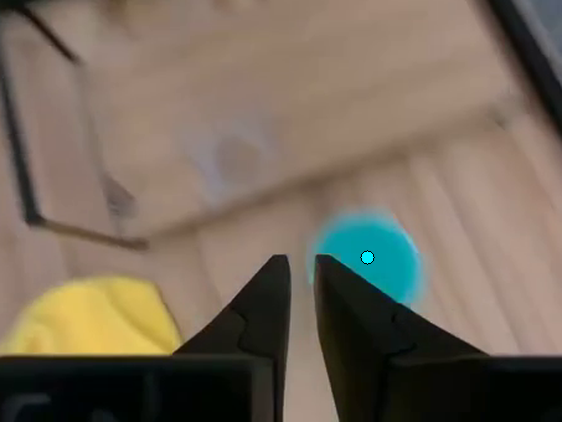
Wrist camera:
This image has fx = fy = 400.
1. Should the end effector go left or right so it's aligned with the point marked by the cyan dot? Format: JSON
{"result": "right"}
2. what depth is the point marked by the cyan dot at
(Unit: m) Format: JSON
{"result_m": 0.319}
